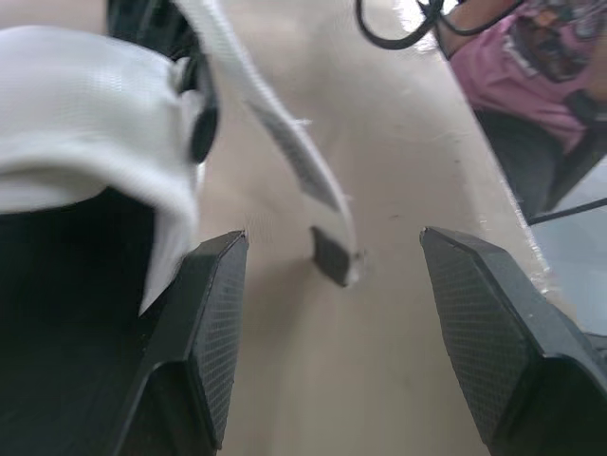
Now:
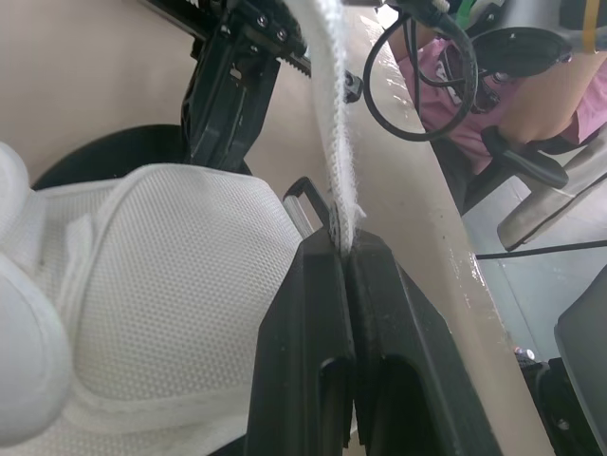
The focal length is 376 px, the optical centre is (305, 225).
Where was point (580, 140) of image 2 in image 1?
out of view
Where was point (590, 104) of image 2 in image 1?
out of view
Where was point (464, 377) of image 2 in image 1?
on the gripper
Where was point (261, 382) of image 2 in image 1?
on the gripper
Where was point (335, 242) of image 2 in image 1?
on the gripper
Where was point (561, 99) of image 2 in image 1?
out of view
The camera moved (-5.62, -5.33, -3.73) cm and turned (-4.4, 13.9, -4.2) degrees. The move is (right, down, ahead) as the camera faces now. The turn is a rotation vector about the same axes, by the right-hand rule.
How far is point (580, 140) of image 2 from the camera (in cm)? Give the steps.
Same point in image 1: out of view, so can't triangulate
Depth by eye ≈ 76.4 cm
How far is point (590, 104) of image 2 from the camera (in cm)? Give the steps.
Same point in image 1: out of view, so can't triangulate
Depth by eye ≈ 71.5 cm
